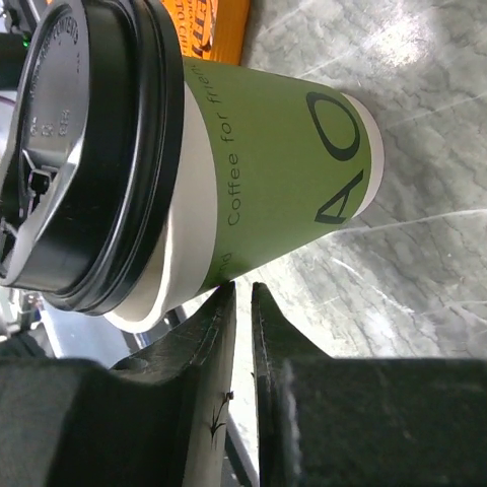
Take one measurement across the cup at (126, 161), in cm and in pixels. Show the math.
Real size ≈ 10.5 cm
Opposite edges: (15, 118), (319, 237)
Size in pixels = √((319 - 15)² + (237 - 118)²) = 326 px
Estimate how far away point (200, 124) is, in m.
0.09
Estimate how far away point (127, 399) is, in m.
0.05
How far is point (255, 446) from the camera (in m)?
0.30
